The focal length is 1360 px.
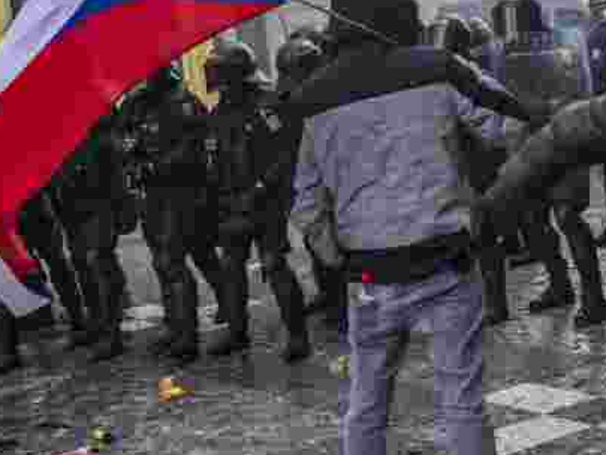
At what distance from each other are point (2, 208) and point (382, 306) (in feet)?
5.14

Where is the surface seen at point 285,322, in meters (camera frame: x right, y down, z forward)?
(-0.10, 0.57, 8.18)

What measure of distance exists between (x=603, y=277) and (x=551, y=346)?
7.01 feet

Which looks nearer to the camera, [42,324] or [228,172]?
[228,172]

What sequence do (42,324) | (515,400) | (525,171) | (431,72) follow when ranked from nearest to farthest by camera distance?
(525,171) < (431,72) < (515,400) < (42,324)

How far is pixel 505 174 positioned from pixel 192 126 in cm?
486

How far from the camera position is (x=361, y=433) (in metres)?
4.61

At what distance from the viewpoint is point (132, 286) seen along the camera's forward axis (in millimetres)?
11485

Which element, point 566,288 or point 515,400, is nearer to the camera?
point 515,400

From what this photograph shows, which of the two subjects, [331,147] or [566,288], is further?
[566,288]

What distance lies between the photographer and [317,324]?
9111 millimetres

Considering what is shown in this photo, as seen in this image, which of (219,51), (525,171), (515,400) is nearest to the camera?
(525,171)

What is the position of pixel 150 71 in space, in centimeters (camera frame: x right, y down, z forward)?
(-62, -63, 551)

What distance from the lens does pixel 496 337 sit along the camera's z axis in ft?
26.4

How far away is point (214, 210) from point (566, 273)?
2294 mm

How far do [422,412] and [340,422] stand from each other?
406 millimetres

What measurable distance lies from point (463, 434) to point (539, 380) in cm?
250

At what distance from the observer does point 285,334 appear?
8.87 metres

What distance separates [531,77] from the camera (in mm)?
10430

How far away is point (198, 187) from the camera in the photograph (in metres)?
8.45

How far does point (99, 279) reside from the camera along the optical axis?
8850mm

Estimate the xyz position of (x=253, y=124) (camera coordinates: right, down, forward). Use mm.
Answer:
(-301, -631, 8347)

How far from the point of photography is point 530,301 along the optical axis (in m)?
8.91
